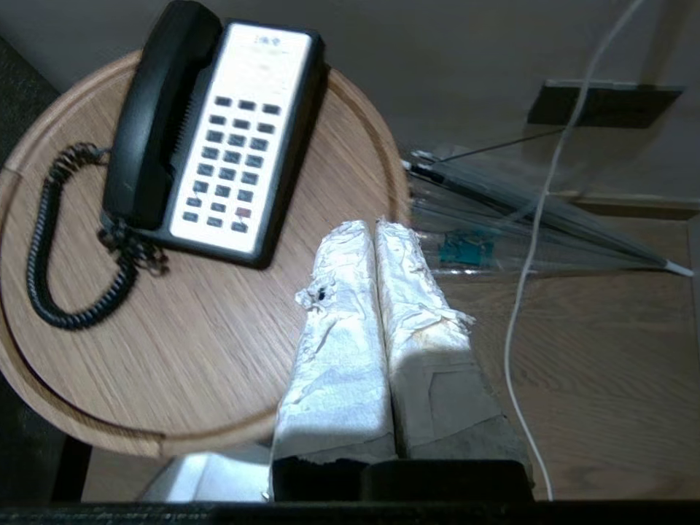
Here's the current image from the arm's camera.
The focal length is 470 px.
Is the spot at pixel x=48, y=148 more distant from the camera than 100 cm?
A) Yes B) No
B) No

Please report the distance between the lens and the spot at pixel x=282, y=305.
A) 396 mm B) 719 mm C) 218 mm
A) 396 mm

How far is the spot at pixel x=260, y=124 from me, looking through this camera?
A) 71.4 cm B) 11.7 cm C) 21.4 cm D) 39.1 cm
D) 39.1 cm

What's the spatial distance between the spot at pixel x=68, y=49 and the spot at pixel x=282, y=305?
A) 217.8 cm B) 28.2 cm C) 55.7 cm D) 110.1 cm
C) 55.7 cm

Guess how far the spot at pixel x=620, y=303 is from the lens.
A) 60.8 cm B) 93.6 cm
B) 93.6 cm

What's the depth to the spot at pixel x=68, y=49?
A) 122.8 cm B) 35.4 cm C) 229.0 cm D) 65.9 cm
D) 65.9 cm

